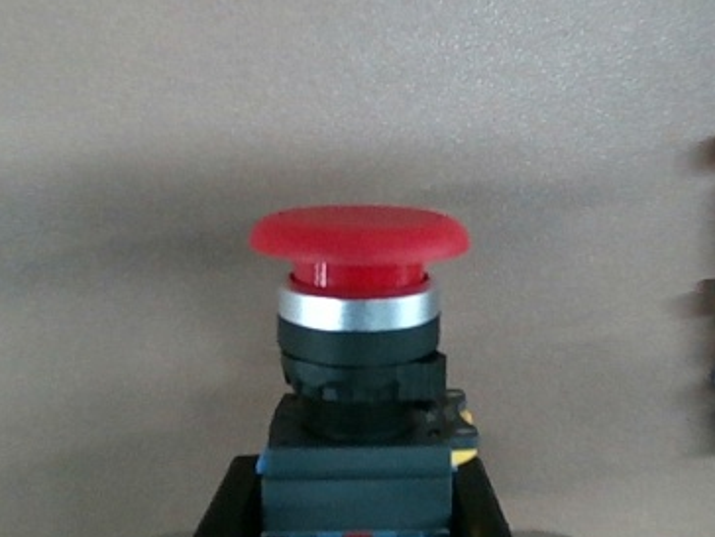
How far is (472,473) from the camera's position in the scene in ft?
0.487

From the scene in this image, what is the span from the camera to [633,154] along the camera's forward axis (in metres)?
0.173

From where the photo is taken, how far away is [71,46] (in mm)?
173

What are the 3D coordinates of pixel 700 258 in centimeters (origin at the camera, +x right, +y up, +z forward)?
(8.2, 0.2, 17.7)

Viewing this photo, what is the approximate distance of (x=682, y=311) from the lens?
179 mm

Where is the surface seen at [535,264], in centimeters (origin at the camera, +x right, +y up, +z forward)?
(4.2, 0.1, 17.8)

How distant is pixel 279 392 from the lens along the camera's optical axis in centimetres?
18.5

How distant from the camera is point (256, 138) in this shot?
0.574 ft

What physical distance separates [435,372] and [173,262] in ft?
0.235

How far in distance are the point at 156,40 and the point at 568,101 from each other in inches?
3.75

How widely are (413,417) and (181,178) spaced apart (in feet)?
0.254

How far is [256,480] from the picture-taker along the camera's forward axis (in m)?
0.152

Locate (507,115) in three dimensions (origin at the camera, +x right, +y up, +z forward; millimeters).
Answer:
(35, 35, 172)

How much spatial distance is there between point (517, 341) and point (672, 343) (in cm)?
3.8

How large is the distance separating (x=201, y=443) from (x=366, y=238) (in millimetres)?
79

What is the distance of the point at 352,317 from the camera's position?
138 millimetres

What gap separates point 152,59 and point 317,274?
0.225 ft

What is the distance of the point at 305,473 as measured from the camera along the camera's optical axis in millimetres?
138
